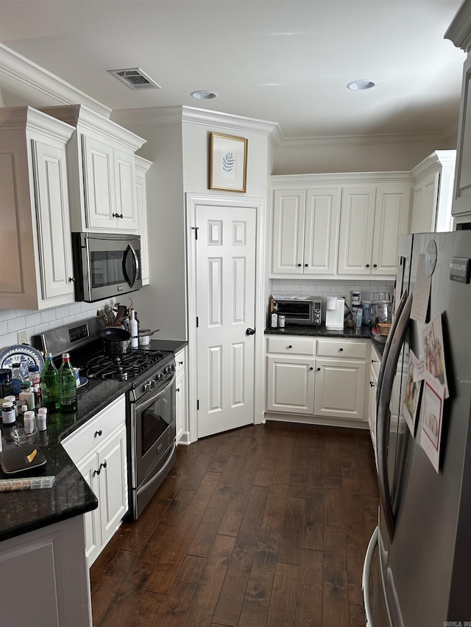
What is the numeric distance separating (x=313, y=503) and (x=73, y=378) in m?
1.82

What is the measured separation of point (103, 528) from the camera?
2355mm

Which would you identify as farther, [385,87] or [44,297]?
[385,87]

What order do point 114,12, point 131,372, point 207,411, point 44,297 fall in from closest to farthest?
point 114,12 < point 44,297 < point 131,372 < point 207,411

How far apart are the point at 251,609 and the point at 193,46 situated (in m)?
2.87

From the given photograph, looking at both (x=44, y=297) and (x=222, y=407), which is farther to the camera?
(x=222, y=407)

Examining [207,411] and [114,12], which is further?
[207,411]

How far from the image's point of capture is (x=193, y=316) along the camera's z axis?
3.66 m

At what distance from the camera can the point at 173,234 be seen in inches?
140

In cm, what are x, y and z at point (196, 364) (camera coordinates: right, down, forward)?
(-34, 45, 374)

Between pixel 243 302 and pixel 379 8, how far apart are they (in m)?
2.46

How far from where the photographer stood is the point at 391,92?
297cm

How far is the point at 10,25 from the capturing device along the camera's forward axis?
2.04 m

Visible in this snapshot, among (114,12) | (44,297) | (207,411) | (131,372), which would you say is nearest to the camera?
(114,12)

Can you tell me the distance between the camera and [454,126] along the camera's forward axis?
365 cm

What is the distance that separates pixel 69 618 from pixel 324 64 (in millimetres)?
2882

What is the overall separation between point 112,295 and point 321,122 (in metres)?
2.35

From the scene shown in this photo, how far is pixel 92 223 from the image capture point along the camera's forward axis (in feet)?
8.55

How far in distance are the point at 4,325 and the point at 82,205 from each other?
2.66ft

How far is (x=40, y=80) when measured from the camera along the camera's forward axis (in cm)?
262

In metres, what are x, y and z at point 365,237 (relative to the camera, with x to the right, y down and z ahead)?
(1.23, -0.72, 4.07)

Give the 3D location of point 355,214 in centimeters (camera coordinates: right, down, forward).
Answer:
(113, -93, 405)

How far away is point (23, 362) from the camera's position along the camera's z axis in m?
2.43
